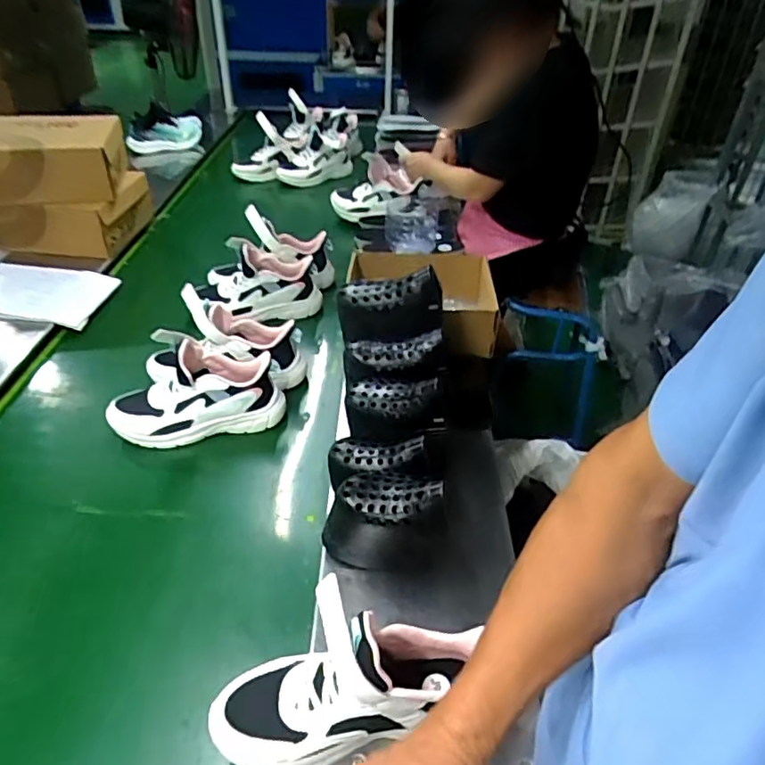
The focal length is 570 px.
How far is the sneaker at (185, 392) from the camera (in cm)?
86.5
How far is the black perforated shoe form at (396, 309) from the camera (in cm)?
82.6
